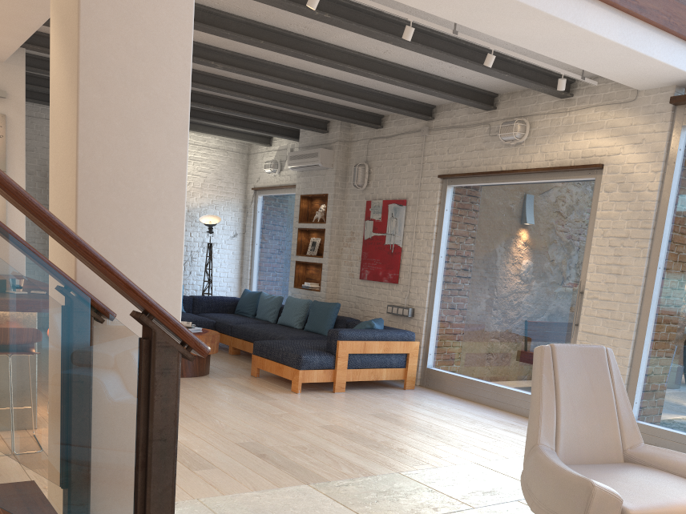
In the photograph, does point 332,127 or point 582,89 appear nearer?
point 582,89

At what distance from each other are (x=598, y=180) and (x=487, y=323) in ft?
5.78

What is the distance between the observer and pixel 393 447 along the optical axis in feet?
16.5

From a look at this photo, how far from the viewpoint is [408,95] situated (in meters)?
7.67

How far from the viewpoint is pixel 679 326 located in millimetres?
5529

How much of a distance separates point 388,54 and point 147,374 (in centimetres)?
486

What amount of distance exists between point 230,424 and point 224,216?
6.44m

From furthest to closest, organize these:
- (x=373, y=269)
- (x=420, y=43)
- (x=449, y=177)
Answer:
1. (x=373, y=269)
2. (x=449, y=177)
3. (x=420, y=43)

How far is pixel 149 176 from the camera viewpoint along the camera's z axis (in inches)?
116

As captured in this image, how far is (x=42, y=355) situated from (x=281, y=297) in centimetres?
772

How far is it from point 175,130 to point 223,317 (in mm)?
6767

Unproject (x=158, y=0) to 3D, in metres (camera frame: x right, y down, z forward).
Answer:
(-0.72, -0.97, 2.96)

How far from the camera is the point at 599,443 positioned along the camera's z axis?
3535 millimetres

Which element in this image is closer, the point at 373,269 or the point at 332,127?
the point at 373,269

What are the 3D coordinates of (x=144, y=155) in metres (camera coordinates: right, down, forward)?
(-0.80, -0.40, 2.94)

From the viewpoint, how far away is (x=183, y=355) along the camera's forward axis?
2.03 meters

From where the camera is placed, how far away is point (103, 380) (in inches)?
75.1

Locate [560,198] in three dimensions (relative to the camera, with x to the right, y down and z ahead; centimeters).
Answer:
(198, -51, 662)

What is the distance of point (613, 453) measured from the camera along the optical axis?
3.54 metres

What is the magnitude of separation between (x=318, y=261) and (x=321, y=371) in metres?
2.69

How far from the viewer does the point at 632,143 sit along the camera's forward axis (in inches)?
235

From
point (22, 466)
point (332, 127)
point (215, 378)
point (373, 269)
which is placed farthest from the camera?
point (332, 127)

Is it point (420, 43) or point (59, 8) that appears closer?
point (59, 8)
